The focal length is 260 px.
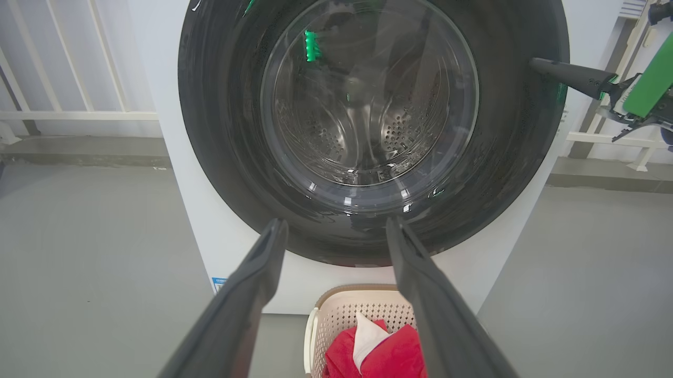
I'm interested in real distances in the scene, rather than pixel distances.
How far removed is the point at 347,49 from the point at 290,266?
0.38 m

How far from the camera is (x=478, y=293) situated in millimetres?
512

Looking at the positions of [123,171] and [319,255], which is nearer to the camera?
[319,255]

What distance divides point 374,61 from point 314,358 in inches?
18.02

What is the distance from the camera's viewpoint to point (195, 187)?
15.98 inches

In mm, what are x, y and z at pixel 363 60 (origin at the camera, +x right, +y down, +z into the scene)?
(35, -164, 341)

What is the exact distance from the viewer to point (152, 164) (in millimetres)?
1125

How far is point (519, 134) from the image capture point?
0.31 m

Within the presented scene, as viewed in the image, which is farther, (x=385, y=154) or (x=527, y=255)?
(x=527, y=255)

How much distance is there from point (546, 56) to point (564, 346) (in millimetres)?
622

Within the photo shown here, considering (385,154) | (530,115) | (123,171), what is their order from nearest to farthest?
(530,115) → (385,154) → (123,171)

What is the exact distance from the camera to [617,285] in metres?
0.68

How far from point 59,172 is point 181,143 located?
1255mm

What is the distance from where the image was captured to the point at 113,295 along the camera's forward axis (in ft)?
1.98

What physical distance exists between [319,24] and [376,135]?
0.17 meters

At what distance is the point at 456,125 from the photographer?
0.35 m

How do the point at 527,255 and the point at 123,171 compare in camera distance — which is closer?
the point at 527,255

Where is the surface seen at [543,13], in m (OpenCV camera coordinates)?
(0.209, -0.172, 0.246)

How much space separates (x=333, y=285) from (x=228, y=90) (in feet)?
1.29

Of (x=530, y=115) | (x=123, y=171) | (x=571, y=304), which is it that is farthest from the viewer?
(x=123, y=171)

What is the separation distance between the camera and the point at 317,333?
1.420 ft

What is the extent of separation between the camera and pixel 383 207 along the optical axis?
1.396 ft

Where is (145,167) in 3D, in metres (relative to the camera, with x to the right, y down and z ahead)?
(-0.872, -0.068, 1.125)
